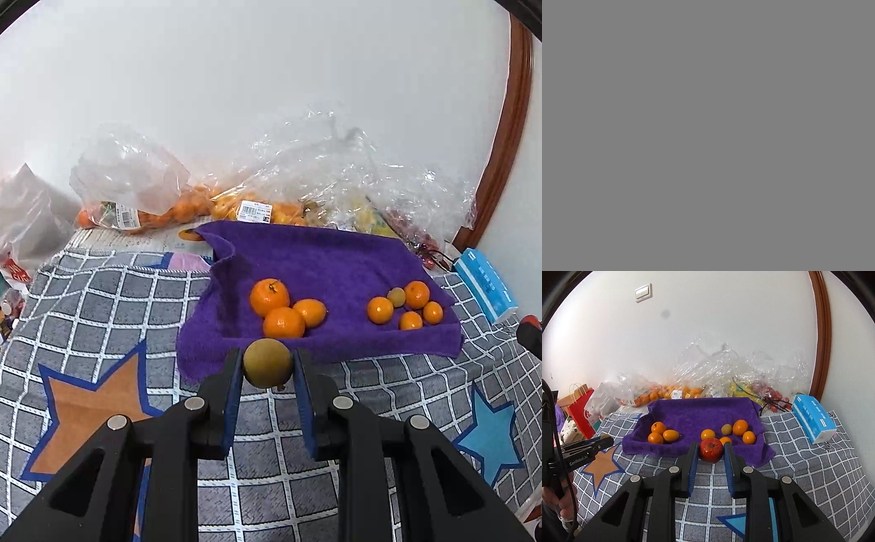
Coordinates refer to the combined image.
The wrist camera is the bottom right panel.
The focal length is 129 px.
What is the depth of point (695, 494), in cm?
20.6
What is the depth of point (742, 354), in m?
0.469
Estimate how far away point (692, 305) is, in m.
0.368
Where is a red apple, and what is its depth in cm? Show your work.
Position in the image: (711, 450)
Edges: (711, 437), (711, 463)
Size in the image = 463 - 437 = 26 px
Actual size ≈ 2.2 cm
Depth = focal length * actual size / size in the image = 129 * 2.2 / 26 = 10.9 cm
